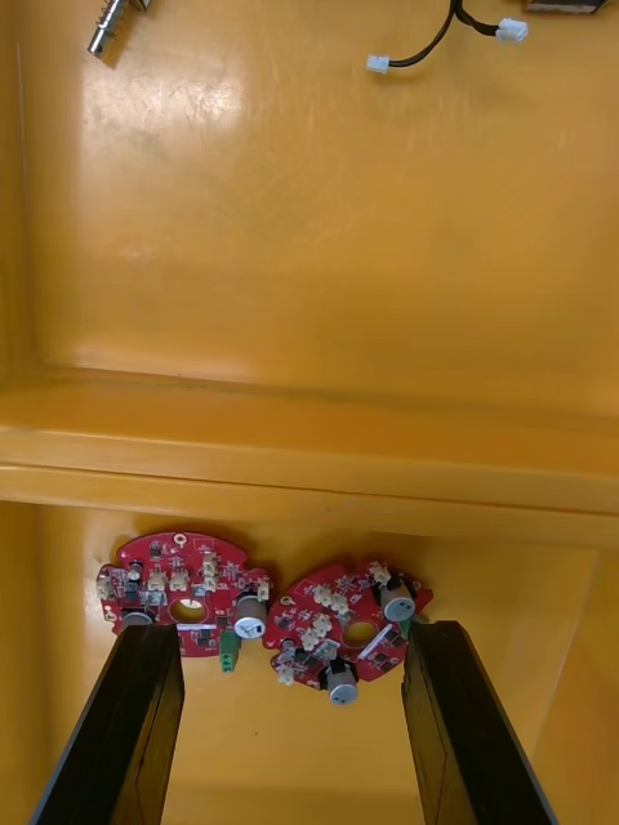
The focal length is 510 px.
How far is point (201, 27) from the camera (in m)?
0.197
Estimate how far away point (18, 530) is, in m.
0.246
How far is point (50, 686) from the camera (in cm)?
29.5
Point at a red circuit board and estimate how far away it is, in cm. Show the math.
Pixel: (168, 571)
Edge pixels: (105, 565), (234, 607)
Size in the image = √((234 - 105)² + (607 - 565)²) = 136 px
Real size ≈ 7.0 cm
Depth = focal length × real size / size in the image = 510 × 7.0 / 136 = 26.2 cm
